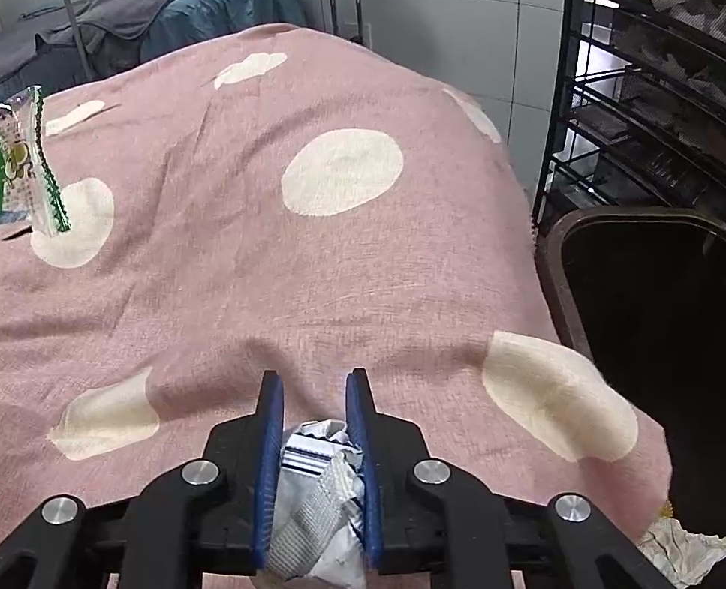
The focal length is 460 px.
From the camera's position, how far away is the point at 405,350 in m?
0.15

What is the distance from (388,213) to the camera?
22.0 cm

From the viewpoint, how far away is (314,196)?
236 mm

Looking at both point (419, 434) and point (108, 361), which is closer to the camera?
point (419, 434)

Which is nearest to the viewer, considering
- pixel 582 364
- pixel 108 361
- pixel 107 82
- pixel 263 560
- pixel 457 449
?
pixel 263 560

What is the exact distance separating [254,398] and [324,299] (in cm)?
5.5

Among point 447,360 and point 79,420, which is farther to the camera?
point 79,420

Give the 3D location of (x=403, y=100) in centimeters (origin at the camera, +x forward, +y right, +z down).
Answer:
(29.1, 2.9, -12.9)

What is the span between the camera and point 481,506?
72mm

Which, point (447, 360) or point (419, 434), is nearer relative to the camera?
point (419, 434)

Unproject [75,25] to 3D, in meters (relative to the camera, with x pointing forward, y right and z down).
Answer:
(0.695, -0.579, -0.556)

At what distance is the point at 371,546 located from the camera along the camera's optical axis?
0.07 metres

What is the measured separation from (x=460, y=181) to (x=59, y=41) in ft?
3.19

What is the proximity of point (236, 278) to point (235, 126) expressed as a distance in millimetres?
117

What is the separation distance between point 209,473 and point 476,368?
99 mm

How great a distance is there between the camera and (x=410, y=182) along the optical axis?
0.23 metres

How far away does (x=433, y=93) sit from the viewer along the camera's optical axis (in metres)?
0.32

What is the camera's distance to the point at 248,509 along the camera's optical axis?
7.2 centimetres

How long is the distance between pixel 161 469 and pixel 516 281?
172 millimetres

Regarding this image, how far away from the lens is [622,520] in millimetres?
145

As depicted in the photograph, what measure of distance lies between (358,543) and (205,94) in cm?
34.2

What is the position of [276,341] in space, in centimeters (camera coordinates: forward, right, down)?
(15.4, -2.9, 1.6)

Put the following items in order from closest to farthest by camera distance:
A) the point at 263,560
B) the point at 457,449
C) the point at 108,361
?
1. the point at 263,560
2. the point at 457,449
3. the point at 108,361
